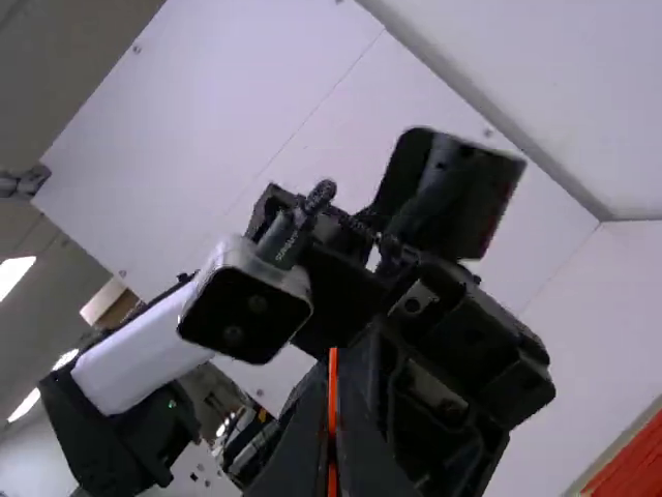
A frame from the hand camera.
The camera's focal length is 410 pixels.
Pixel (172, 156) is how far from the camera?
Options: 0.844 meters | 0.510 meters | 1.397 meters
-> 0.844 meters
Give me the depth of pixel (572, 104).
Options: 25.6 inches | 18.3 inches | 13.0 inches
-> 25.6 inches
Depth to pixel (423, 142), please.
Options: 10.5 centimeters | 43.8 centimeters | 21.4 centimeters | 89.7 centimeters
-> 21.4 centimeters
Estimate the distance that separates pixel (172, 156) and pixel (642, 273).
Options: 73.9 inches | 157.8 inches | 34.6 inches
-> 34.6 inches
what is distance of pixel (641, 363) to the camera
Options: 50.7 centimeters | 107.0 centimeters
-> 50.7 centimeters
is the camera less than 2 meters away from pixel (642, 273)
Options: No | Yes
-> Yes
